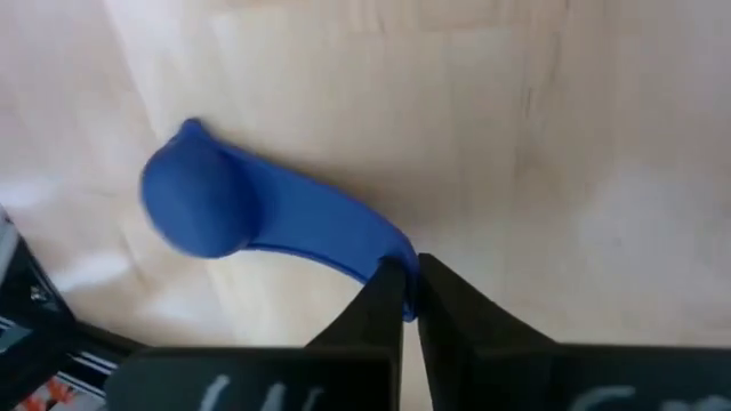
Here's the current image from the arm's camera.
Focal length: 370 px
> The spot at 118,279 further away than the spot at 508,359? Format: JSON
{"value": true}
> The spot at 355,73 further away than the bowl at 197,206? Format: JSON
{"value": false}
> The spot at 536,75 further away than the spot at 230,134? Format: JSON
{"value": false}
